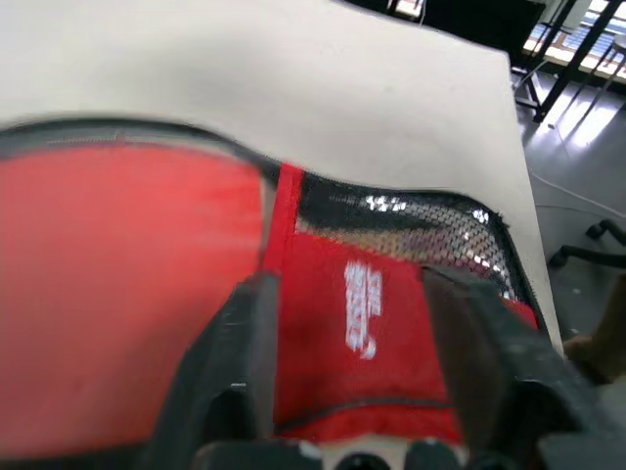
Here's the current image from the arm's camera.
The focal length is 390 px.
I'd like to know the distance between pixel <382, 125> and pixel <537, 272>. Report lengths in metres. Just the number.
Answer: 0.150
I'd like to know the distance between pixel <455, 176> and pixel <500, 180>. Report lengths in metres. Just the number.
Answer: 0.036
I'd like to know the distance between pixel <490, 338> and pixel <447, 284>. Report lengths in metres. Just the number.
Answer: 0.023
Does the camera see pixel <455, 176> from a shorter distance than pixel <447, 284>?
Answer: nope
